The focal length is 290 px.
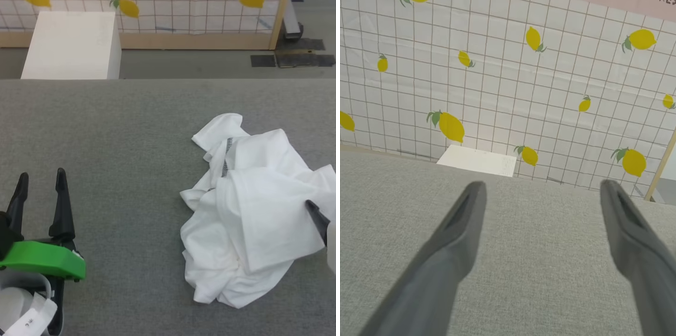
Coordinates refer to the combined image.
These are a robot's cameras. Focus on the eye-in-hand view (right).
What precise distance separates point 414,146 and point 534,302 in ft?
2.63

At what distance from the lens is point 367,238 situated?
0.28m

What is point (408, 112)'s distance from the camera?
0.90 m

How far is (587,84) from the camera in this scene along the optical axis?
791 mm

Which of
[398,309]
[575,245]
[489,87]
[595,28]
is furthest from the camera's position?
[489,87]

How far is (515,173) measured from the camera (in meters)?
0.95

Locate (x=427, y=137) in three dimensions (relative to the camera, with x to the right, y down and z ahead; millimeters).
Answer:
(-249, -96, 931)

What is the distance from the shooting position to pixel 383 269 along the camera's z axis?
253 mm

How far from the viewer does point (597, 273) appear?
10.78 inches

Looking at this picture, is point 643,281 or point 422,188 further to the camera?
point 422,188

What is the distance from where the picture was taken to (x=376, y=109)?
2.974ft

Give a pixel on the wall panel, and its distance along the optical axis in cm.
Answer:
(484, 73), 81.4 cm

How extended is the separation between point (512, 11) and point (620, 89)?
349 mm

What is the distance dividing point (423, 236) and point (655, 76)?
73.5 centimetres

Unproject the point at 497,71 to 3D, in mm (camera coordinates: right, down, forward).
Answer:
(-29, -267, 808)

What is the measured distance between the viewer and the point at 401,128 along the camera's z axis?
36.55 inches

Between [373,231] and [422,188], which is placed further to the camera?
[422,188]

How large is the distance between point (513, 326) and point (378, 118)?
0.85 meters
